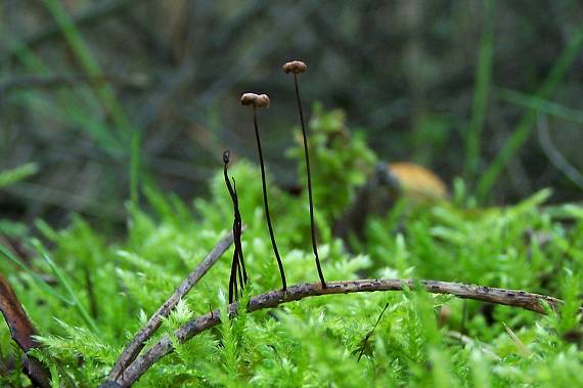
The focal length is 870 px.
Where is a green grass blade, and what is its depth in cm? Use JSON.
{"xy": [68, 289], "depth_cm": 22.5}
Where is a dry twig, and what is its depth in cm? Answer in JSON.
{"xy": [168, 307], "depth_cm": 20.8}
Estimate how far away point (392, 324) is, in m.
0.208
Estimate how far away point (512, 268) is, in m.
0.273
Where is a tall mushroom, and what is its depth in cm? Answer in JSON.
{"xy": [296, 71], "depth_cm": 19.7}
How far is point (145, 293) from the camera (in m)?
0.236
